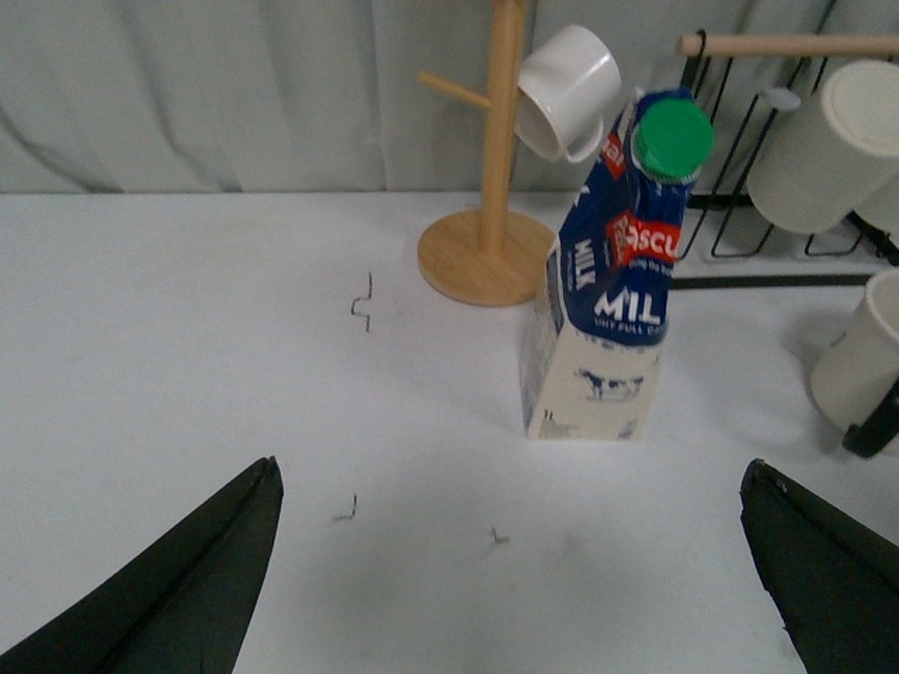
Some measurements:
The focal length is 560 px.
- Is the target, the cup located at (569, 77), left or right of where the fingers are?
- Right.
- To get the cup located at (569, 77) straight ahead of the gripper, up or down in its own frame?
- Up.
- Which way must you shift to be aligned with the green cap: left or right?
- Right.
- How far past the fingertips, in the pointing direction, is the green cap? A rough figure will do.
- About 15 centimetres.
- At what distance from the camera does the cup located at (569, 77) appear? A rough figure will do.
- About 38 centimetres.
